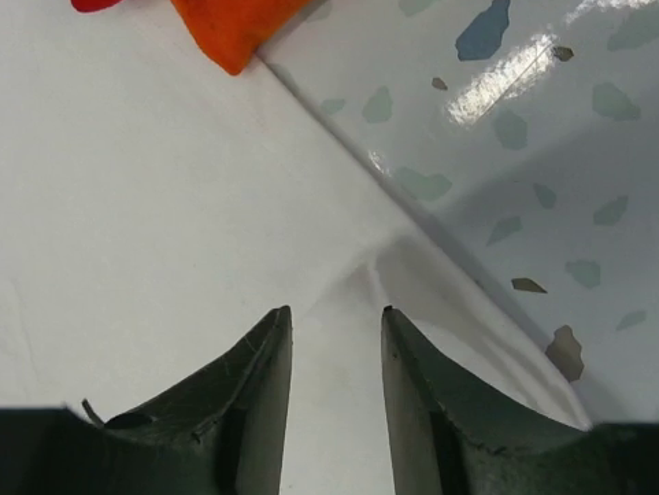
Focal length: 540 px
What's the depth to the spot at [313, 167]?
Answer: 0.188 m
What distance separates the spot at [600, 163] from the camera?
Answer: 0.149 m
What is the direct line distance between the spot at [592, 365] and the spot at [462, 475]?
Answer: 0.127 m
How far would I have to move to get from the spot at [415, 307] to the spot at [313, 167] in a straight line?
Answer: 0.060 m
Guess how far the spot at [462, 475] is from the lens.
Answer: 0.060 m
